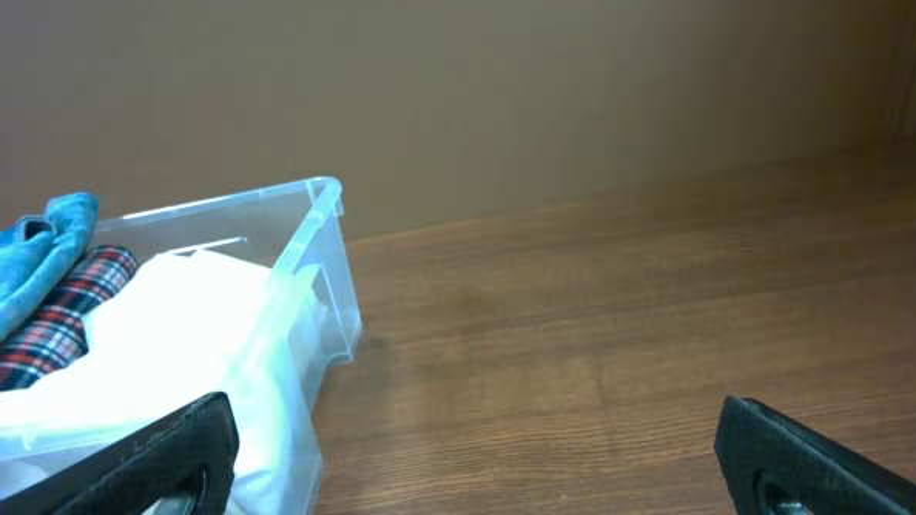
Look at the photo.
Point to a plaid cloth. Answer: <63, 323>
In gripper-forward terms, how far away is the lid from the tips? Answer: no lid in view
